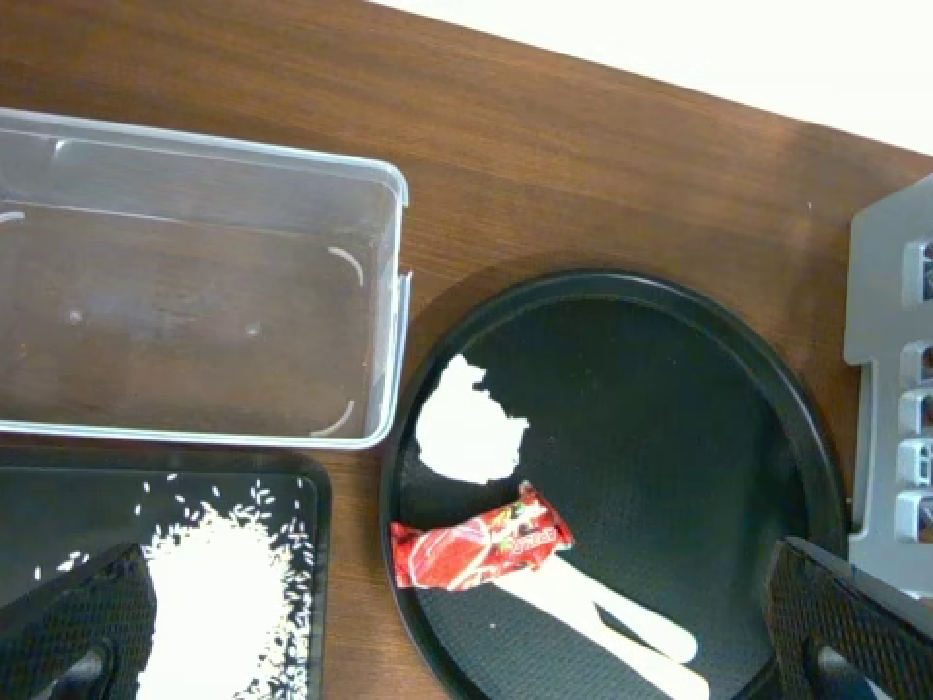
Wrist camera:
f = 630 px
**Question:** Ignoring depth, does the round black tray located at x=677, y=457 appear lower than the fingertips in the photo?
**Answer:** No.

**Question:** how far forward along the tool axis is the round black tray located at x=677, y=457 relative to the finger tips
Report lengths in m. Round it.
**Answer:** Around 0.34m forward.

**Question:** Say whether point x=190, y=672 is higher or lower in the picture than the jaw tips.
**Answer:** In the picture, point x=190, y=672 appears lower than the jaw tips.

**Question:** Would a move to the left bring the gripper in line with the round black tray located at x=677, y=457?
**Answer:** No.

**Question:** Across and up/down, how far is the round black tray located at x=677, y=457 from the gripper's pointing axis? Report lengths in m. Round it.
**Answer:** It's 0.17m right and 0.22m down.

